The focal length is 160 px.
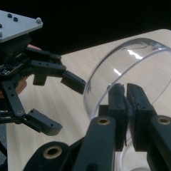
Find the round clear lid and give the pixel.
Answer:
(137,67)

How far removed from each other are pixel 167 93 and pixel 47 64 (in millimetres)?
243

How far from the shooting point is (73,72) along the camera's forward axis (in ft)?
1.36

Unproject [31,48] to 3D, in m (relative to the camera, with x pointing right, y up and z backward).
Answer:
(-0.076, 0.054, -0.237)

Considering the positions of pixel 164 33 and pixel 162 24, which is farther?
pixel 162 24

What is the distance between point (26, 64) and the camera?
0.727 feet

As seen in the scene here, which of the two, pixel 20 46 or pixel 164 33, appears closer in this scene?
pixel 20 46

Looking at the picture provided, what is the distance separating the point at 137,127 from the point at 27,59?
0.617 ft

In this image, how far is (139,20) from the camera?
1.04m

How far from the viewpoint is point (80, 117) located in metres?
0.29

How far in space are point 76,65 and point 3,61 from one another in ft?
0.86

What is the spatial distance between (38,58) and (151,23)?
1094 millimetres

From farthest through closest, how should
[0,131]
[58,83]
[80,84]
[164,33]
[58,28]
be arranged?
[0,131] → [58,28] → [164,33] → [58,83] → [80,84]

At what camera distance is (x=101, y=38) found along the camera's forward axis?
99.9cm

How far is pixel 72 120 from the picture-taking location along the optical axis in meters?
0.29

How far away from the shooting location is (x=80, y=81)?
24.1 cm

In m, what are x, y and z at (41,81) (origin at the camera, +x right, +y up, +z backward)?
(-0.065, 0.006, -0.250)

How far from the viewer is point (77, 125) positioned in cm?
28.1
